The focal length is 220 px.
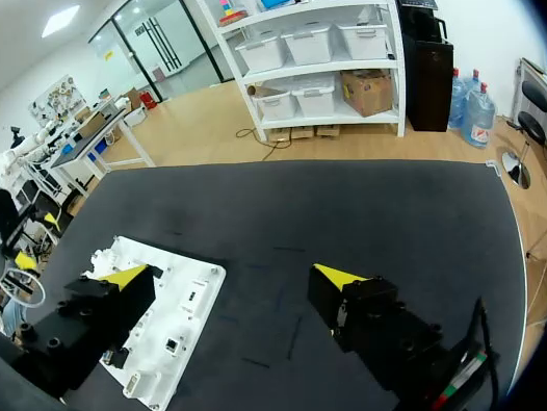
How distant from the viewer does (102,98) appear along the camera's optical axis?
2426mm

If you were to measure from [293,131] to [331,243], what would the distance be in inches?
54.14

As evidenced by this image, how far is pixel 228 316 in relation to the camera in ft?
0.846

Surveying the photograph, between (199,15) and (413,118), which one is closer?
(413,118)

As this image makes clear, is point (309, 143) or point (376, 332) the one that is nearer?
point (376, 332)

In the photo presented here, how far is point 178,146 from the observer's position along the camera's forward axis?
78.34 inches

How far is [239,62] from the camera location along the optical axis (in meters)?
1.287

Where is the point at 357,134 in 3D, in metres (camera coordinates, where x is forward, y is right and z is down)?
(1.410, 0.599, -0.480)

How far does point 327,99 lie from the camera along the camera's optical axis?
124.1 cm

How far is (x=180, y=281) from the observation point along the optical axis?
0.302m

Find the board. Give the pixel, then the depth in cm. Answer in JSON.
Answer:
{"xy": [185, 307], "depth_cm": 25.2}

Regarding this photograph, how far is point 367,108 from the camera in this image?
117.5 cm

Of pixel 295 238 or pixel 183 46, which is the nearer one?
pixel 295 238

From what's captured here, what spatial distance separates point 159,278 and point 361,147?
1.370 m

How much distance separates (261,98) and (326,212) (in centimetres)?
124.4

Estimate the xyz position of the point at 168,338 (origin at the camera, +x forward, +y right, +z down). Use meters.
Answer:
(0.226, -0.128, 0.178)

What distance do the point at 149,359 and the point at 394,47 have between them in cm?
153.1

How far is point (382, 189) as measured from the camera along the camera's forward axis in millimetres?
310
